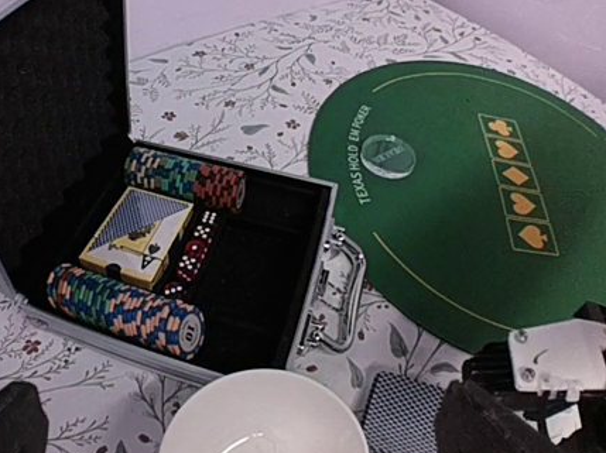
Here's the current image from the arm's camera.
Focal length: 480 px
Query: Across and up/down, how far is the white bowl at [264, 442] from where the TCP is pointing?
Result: Right 1.5 centimeters and down 18.7 centimeters
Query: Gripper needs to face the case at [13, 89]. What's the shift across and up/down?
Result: Left 13.9 centimeters and up 1.7 centimeters
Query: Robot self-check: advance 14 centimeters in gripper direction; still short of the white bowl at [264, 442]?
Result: No
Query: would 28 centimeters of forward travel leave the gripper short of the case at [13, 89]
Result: No
